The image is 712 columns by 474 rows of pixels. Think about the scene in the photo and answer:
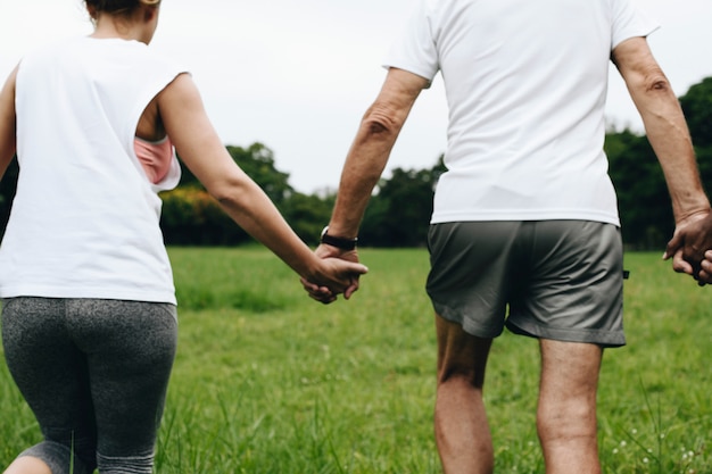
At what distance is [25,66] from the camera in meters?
2.16

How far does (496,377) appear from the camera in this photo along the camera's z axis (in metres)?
6.34

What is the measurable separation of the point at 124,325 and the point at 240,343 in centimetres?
633

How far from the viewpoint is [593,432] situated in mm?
2332

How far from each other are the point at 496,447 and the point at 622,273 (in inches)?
81.3

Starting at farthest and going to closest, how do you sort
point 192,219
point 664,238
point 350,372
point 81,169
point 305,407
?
point 192,219
point 664,238
point 350,372
point 305,407
point 81,169

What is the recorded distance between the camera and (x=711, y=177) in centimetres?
4672

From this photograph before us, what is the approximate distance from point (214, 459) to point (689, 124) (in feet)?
161

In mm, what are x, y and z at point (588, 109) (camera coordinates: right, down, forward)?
(680, -372, 2490)

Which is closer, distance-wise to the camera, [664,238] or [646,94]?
[646,94]

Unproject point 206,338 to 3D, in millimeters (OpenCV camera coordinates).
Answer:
(-1499, 1015, 8539)

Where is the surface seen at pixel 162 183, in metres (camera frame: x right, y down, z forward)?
(-0.50, -0.14, 2.21)

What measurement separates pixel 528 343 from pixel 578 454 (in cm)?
562

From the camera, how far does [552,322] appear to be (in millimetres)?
2410

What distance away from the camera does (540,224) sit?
2.41 meters

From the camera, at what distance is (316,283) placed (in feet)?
9.88

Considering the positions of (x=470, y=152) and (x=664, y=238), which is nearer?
(x=470, y=152)

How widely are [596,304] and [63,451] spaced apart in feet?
4.92

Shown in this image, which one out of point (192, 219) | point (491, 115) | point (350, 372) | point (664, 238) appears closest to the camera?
point (491, 115)

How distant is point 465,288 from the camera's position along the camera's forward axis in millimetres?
2576

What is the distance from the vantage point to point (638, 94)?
269 centimetres

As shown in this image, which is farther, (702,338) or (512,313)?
(702,338)

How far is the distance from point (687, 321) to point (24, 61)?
801 cm
